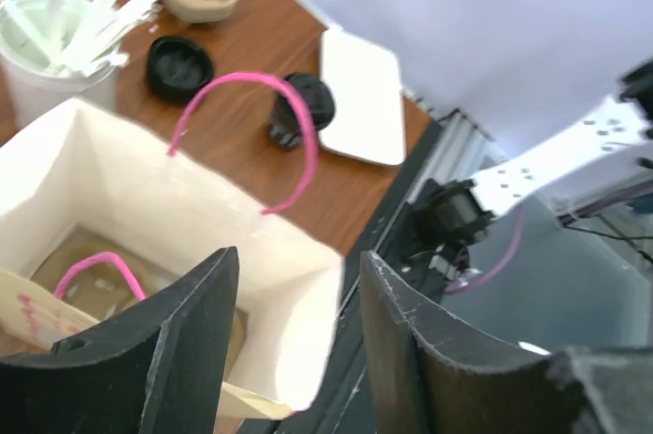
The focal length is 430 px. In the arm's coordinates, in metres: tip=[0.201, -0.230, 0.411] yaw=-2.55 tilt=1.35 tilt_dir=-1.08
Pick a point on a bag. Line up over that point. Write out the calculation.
Bag: pixel (85, 169)
Where the gripper would land: (166, 359)
Gap right in the picture ≈ -0.099 m
Gap up in the picture ≈ 0.121 m
Picture right, in the arm's axes = (cos(yaw), sin(yaw)) = (cos(-2.55), sin(-2.55)) = (-0.830, -0.558)
Picture up, in the arm's axes = (-sin(yaw), cos(yaw)) = (0.558, -0.830)
Move = gap right × picture right + gap up × picture up = -0.099 × (-0.830, -0.558) + 0.121 × (0.558, -0.830) = (0.150, -0.045) m
Goal = tip + move = (0.201, -0.230) + (0.150, -0.045) = (0.351, -0.275) m
Distance to move = √(0.150² + (-0.045)²) = 0.157 m
Already lined up (within 0.02 m)? 0.157 ≥ 0.02, so no
